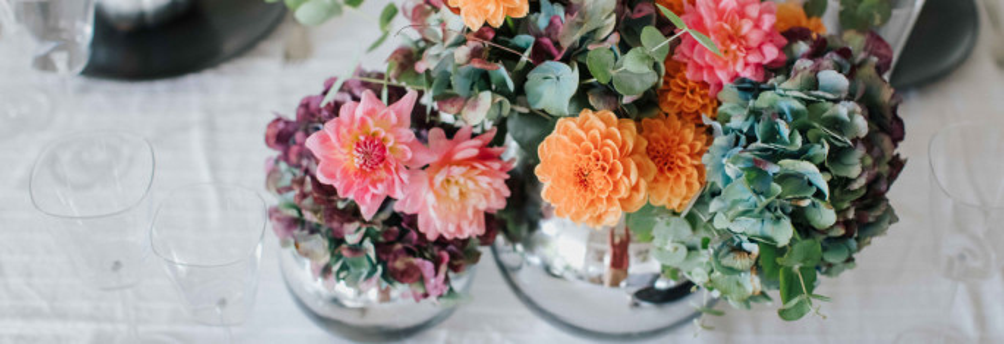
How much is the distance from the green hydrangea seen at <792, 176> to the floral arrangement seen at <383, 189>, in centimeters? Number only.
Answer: 27.4
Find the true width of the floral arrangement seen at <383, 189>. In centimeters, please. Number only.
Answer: 18.1
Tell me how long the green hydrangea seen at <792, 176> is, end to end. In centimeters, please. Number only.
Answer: 20.6
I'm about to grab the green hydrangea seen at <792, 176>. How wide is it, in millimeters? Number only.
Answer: 140
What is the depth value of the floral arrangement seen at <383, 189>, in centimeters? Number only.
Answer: 95.7
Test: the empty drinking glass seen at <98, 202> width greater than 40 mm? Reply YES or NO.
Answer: YES.
